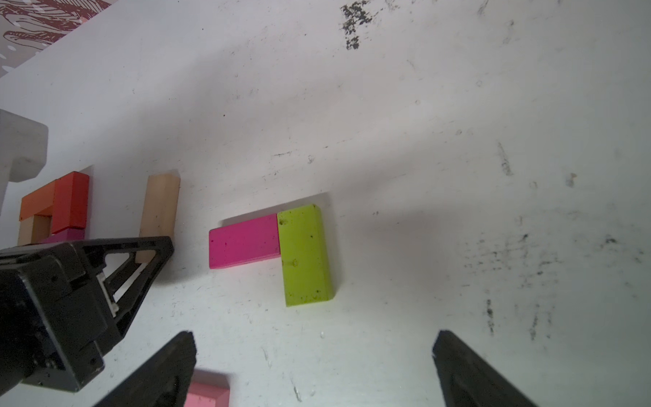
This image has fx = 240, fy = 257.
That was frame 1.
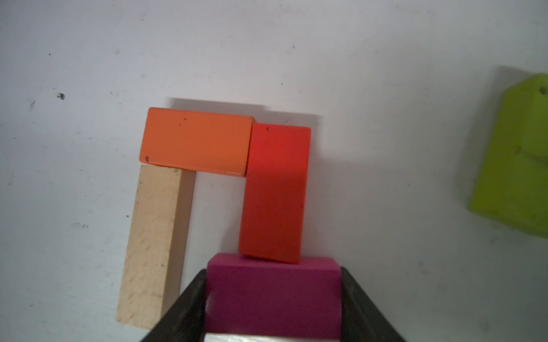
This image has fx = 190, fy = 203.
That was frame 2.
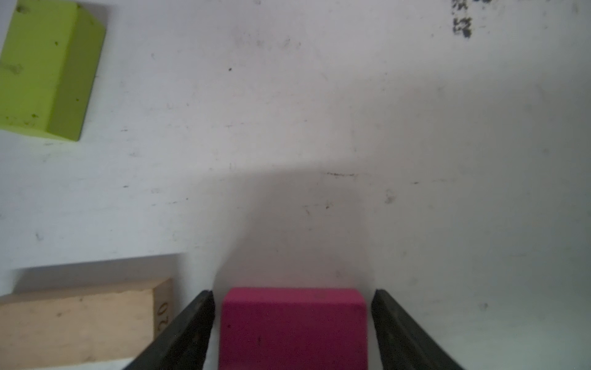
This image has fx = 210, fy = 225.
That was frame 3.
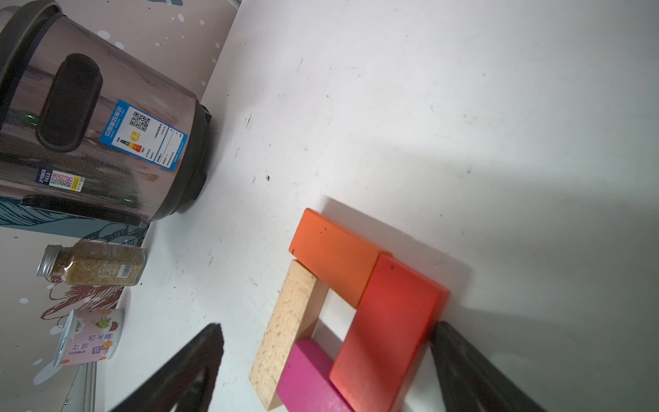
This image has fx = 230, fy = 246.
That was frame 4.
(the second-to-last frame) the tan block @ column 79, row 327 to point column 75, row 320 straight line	3 mm
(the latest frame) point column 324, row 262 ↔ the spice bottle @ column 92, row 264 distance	420 mm
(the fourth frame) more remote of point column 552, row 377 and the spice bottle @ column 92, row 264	the spice bottle @ column 92, row 264
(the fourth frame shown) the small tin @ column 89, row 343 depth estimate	356 mm
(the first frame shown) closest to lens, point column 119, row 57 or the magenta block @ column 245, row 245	the magenta block @ column 245, row 245
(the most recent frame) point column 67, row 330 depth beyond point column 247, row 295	164 mm
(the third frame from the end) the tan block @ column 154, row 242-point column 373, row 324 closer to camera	point column 373, row 324
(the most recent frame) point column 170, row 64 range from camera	445 mm
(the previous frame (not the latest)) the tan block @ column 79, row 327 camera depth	85 mm
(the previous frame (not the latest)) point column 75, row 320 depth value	85 mm
